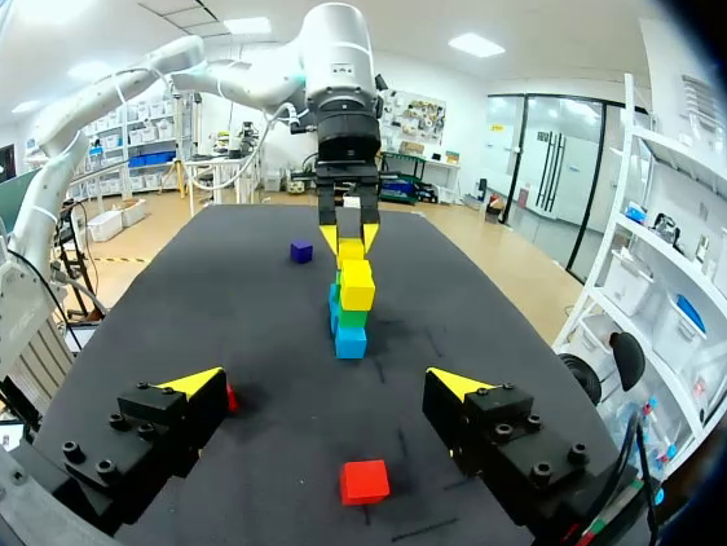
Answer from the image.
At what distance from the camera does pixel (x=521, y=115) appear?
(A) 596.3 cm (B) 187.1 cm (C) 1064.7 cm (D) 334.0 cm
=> D
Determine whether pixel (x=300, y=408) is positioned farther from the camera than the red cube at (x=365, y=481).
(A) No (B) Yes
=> B
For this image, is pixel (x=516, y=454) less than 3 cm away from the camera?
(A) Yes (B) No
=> B
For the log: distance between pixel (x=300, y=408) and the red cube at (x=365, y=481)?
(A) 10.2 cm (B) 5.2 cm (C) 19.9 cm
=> A
